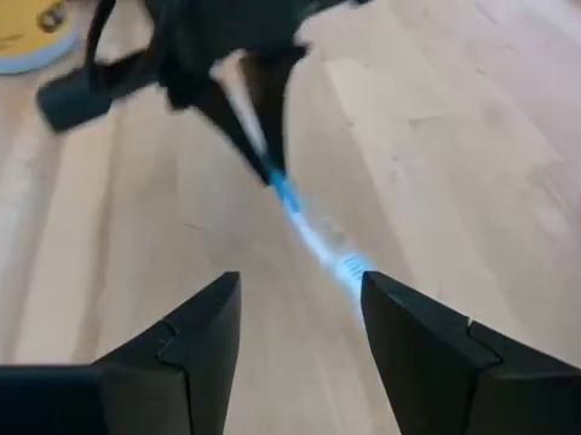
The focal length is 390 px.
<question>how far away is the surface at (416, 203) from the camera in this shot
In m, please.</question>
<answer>Estimated at 0.272m.</answer>
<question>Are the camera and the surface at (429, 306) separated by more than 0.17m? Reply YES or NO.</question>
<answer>NO.</answer>
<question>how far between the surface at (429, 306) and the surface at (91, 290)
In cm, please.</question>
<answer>Approximately 21.7cm.</answer>
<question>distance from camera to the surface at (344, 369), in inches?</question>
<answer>Estimated at 8.2in.</answer>
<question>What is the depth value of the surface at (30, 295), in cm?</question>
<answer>Depth: 23.2cm.</answer>
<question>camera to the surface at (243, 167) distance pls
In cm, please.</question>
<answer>Looks like 29.4cm.</answer>
